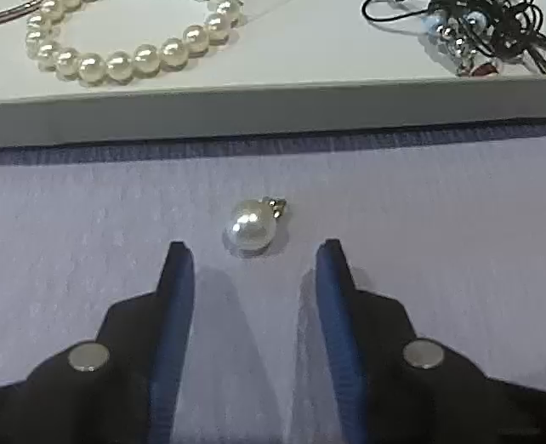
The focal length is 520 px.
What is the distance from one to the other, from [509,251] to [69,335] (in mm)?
127

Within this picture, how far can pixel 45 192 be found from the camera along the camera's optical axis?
148 mm

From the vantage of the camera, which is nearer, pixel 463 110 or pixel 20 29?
pixel 463 110

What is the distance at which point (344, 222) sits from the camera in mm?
150

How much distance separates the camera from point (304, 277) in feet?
0.464

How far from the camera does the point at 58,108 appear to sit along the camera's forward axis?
0.135 meters

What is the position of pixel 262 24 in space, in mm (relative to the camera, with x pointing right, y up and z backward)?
(-4, 74, -186)

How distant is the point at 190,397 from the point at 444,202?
0.093 metres

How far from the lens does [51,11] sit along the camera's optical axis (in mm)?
178

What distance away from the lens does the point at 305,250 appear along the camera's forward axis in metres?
0.145

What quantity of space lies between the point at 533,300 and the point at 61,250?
0.137 meters

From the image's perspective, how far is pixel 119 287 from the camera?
13.7cm

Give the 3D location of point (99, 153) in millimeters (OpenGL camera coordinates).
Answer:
(-54, 20, -156)

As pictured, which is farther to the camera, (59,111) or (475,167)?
(475,167)

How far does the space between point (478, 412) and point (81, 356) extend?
0.063 metres

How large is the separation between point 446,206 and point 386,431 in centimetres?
9.5

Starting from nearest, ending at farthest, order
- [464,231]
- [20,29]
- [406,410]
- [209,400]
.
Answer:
[406,410] < [209,400] < [464,231] < [20,29]

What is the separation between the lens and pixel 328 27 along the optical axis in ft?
0.613

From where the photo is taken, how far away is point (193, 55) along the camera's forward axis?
0.579 ft

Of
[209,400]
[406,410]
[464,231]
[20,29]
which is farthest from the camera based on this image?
[20,29]

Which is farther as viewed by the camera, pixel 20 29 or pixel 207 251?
pixel 20 29

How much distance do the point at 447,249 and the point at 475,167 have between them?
1.28 inches

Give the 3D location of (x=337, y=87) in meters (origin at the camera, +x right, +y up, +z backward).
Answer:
(0.018, 0.037, -0.139)
